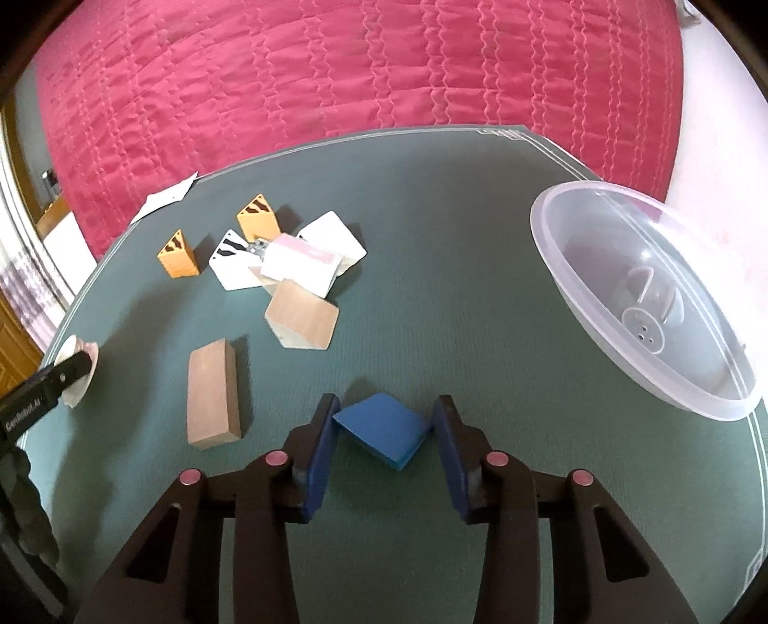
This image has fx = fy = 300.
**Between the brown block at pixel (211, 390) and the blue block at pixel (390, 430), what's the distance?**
9.5cm

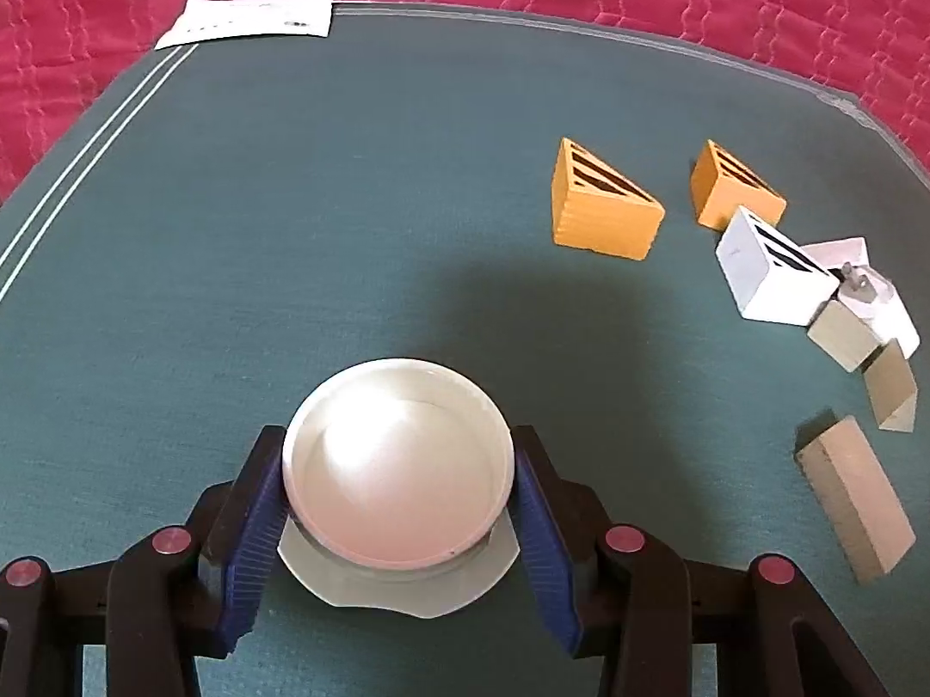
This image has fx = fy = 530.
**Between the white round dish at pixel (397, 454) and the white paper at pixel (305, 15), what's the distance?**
40.8cm

